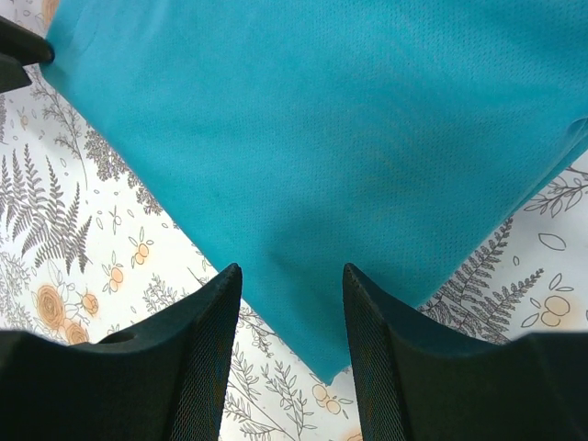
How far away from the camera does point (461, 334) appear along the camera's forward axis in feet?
0.257

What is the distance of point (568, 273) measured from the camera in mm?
144

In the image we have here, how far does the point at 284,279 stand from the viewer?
0.170 m

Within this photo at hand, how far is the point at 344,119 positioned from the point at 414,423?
0.382 ft

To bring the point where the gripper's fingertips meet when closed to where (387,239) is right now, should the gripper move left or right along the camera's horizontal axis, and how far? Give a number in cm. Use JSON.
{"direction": "right", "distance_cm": 3.9}

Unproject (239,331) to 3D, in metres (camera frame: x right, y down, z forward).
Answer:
(-0.034, 0.066, 0.222)

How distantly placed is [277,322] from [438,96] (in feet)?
0.402

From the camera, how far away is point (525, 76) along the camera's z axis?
12.3 centimetres

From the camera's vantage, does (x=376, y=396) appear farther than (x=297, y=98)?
No

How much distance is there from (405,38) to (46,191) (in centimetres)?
29.4

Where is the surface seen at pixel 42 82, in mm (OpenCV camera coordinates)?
(-196, -111, 278)

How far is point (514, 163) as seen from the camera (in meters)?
0.128

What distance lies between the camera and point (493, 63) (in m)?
0.127

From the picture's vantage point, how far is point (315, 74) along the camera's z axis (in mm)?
154

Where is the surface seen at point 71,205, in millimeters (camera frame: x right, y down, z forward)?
(-175, -15, 281)

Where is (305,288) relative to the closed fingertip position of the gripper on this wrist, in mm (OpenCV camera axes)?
(6, 10, 17)

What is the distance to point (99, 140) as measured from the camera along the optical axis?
0.843 feet

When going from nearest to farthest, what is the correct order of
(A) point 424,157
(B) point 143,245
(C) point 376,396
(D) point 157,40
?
(C) point 376,396 < (A) point 424,157 < (D) point 157,40 < (B) point 143,245

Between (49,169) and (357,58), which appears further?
(49,169)

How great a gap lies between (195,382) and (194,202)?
12.2 centimetres

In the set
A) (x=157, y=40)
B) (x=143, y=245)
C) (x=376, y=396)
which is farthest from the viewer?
(x=143, y=245)

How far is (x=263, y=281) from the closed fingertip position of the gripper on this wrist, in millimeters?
32

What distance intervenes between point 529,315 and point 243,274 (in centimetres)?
13.0

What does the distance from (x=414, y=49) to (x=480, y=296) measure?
0.108 m

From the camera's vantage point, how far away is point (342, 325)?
0.529ft

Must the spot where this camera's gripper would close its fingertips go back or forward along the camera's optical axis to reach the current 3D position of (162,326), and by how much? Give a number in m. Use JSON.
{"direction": "back", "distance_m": 0.067}

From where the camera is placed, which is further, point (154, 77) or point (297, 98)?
point (154, 77)
